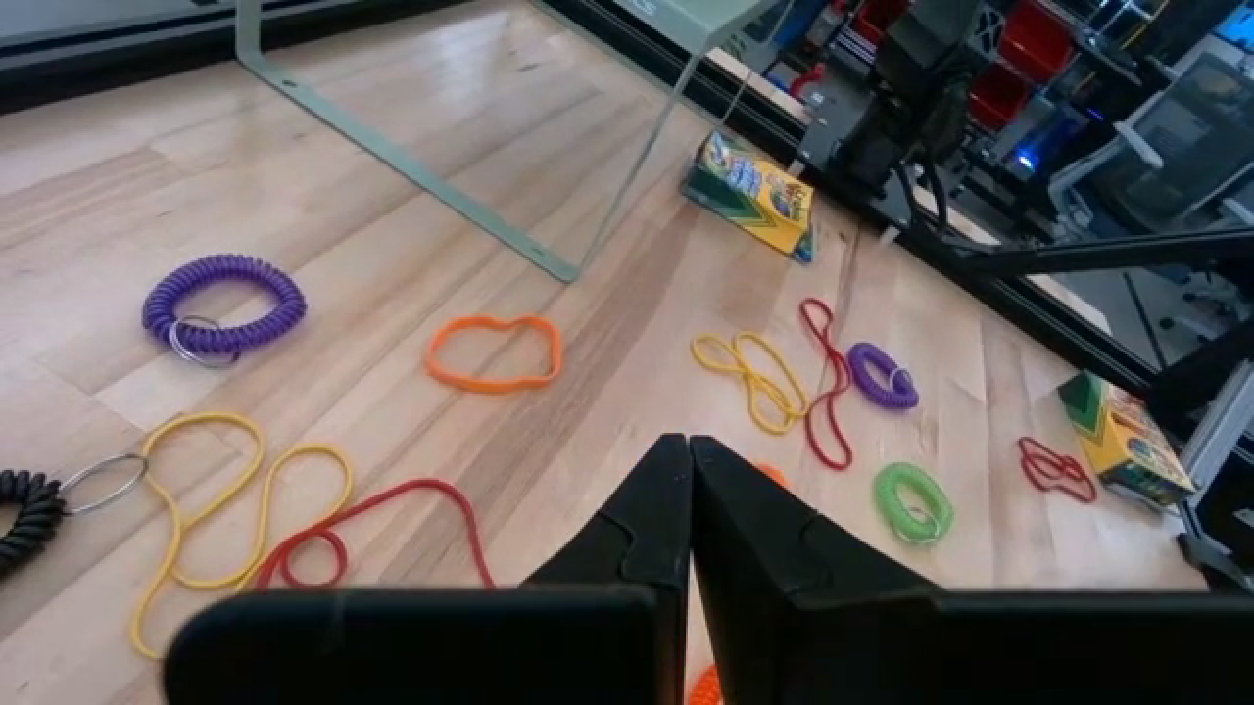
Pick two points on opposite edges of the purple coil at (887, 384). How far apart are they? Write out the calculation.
True span ≈ 5.6 cm
Edge pixels: (849, 351), (913, 406)
Span in the image = √((913 - 849)² + (406 - 351)²) = 84 px
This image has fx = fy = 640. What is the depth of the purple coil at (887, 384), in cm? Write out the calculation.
Distance = focal length · true span / span in the image = 640 · 5.6 / 84 = 42.7 cm
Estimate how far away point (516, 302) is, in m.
0.329
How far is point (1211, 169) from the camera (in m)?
2.743
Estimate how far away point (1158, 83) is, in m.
2.905
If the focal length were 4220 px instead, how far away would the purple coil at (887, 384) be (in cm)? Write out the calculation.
Distance = focal length · true span / span in the image = 4220 · 5.6 / 84 = 281.3 cm
